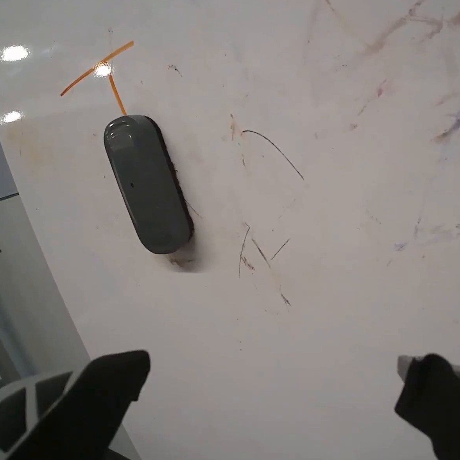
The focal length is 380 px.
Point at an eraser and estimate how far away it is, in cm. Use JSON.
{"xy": [148, 185], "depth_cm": 32.2}
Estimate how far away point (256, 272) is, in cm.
33.5
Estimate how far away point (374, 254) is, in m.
0.270
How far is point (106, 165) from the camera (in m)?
0.379
